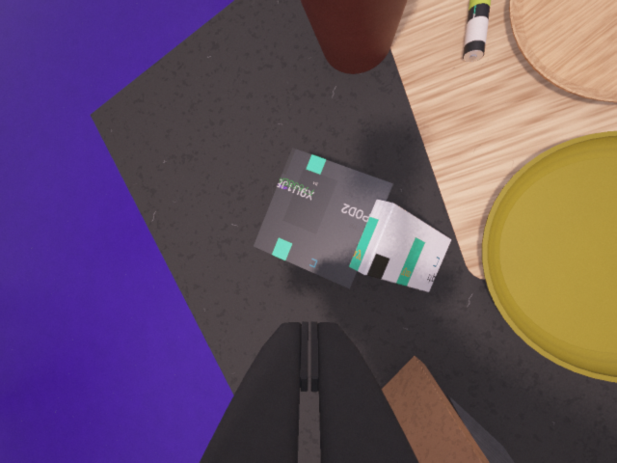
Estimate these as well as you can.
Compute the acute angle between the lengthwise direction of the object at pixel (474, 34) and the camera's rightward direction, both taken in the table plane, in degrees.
83°
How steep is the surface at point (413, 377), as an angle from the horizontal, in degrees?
78°
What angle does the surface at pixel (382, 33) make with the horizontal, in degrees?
82°
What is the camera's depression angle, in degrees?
79°
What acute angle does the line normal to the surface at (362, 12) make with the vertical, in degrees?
82°
